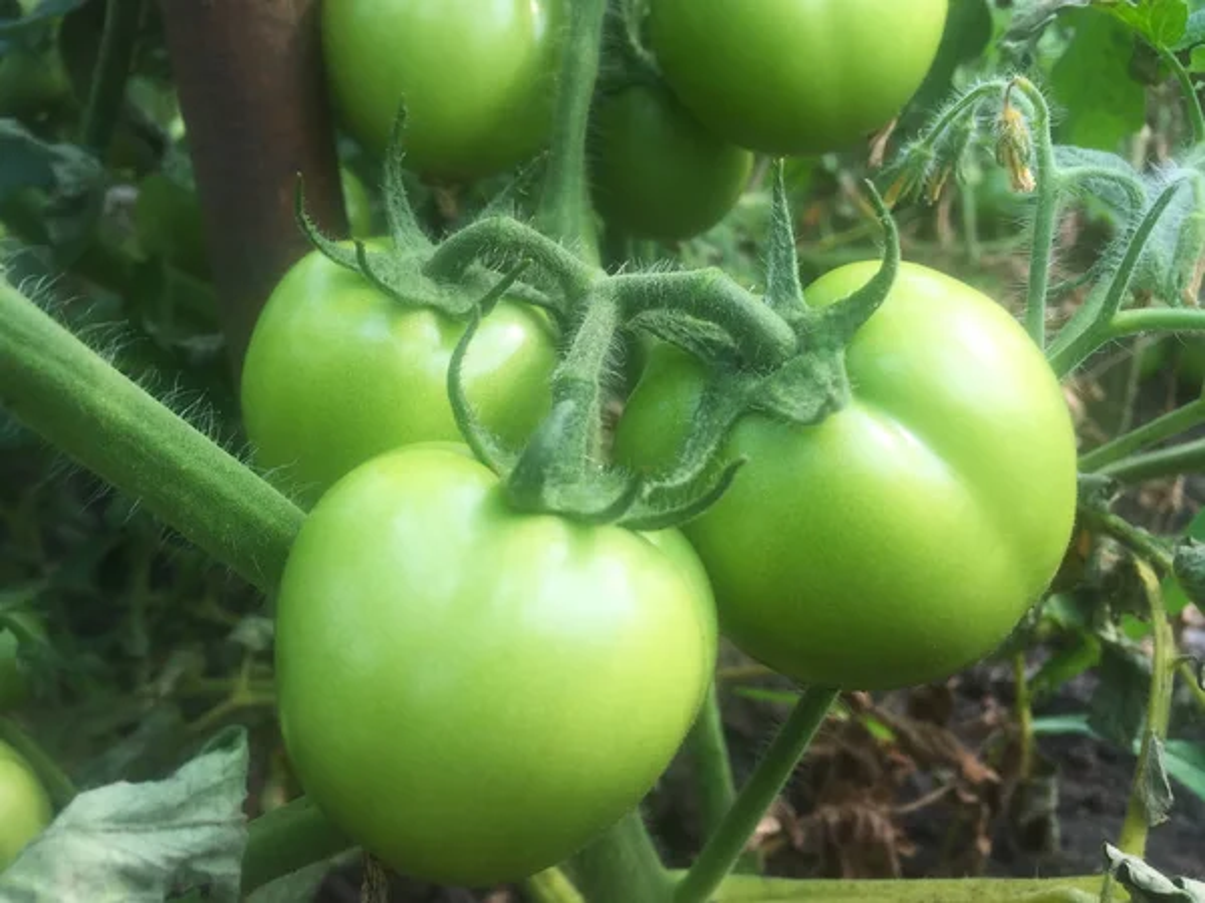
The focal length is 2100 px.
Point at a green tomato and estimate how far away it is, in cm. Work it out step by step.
Location: (886, 492)
Opposite edges: (721, 621), (1047, 368)
Size in the image = sqrt((1047 - 721)^2 + (621 - 368)^2) = 413 px
True size ≈ 6.2 cm
Distance from the camera = focal length * true size / size in the image = 2100 * 6.2 / 413 = 31.5 cm
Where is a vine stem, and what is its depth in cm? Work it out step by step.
Location: (1153, 717)
Opposite edges: (1135, 855), (1149, 566)
Size in the image = sqrt((1149 - 1135)^2 + (855 - 566)^2) = 289 px
True size ≈ 5.6 cm
Distance from the camera = focal length * true size / size in the image = 2100 * 5.6 / 289 = 40.7 cm
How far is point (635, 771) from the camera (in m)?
0.300
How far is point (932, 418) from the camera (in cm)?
31.7
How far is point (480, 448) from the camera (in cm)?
30.9
